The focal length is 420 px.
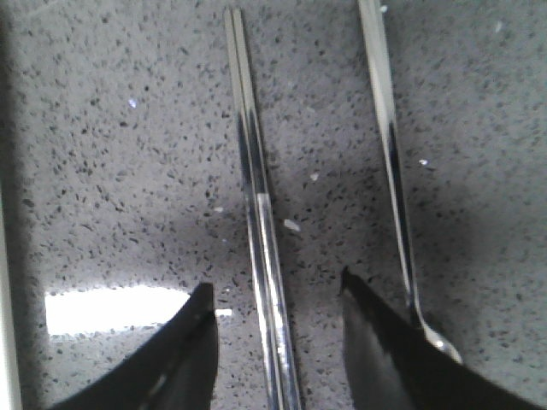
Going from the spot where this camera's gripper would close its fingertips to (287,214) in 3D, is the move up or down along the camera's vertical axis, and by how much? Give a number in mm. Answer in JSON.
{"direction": "up", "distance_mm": 24}

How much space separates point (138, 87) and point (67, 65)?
0.093ft

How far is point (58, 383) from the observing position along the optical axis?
0.560ft

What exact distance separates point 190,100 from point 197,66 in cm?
1.4

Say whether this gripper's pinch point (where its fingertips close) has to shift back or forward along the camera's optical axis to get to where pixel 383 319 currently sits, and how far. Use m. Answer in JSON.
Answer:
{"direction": "back", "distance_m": 0.028}

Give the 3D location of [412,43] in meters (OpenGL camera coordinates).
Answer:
(0.058, 0.062, -0.174)

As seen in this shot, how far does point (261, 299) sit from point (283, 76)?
0.301 ft

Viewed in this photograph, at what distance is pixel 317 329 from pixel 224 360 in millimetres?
40

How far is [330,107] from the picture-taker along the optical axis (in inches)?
6.82

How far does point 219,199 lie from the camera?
17.2 cm

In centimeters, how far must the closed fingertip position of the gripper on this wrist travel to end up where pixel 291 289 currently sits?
5.8

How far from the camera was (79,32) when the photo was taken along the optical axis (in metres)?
0.168

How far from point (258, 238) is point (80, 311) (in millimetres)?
77

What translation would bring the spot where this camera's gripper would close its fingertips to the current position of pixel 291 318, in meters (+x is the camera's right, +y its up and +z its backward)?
(0.006, -0.019, -0.058)

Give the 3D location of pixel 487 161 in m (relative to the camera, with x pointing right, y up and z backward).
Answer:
(0.090, 0.014, -0.176)

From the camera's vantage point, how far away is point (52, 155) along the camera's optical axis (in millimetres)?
169

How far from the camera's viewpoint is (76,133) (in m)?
0.169

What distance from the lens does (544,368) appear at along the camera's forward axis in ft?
0.587

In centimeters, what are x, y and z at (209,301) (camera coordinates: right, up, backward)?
(-1.5, -2.5, -10.1)

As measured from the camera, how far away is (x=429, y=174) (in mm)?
175

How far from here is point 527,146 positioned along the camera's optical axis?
0.177 m

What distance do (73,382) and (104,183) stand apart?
81 mm
